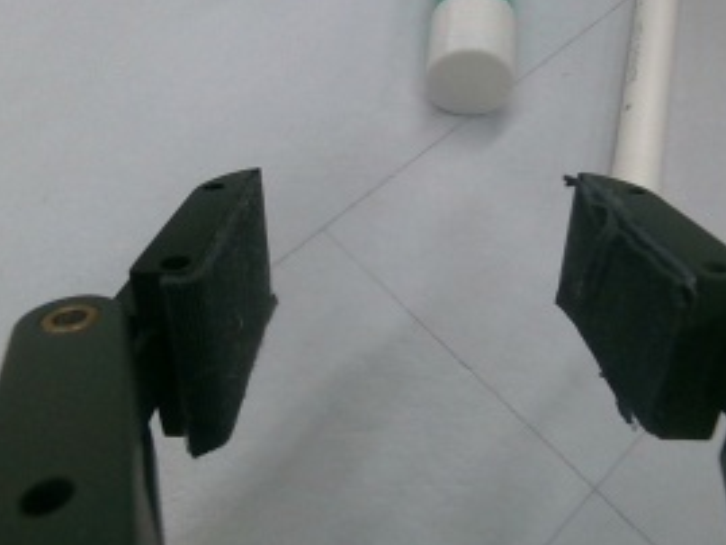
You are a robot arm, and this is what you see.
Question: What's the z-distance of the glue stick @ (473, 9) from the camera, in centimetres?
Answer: ~16.5 centimetres

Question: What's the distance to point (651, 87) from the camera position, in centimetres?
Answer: ~16.7 centimetres

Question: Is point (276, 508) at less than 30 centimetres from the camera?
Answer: Yes

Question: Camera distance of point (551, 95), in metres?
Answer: ~0.180 metres

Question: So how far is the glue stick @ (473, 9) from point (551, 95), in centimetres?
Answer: ~3.7 centimetres

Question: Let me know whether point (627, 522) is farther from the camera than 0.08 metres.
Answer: Yes

